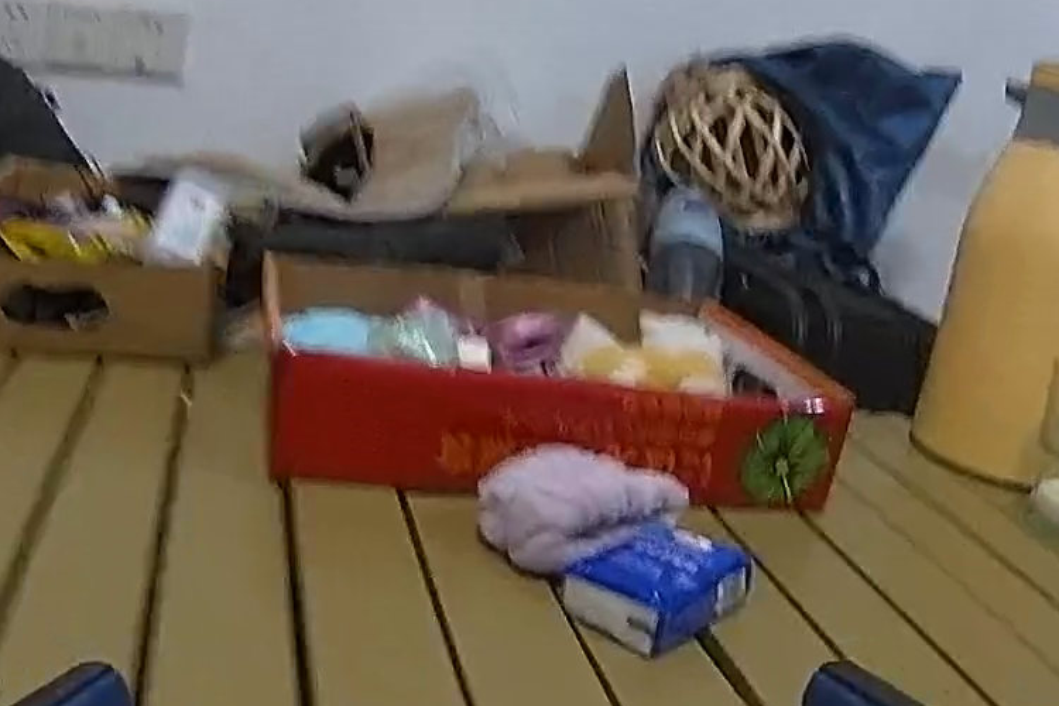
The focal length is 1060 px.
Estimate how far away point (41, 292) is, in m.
0.658
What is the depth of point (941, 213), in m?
1.451
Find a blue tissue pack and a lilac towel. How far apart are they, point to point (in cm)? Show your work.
Blue tissue pack: at (658, 589), depth ~ 44.1 cm
Lilac towel: at (557, 506), depth ~ 47.8 cm
Gap across the image ~ 5.2 cm
Depth gap = 47.8 - 44.1 = 3.7 cm
Distance = sqrt(gap across the image**2 + depth gap**2) = sqrt(5.2**2 + 3.7**2) = 6.4 cm
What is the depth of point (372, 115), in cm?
104.3
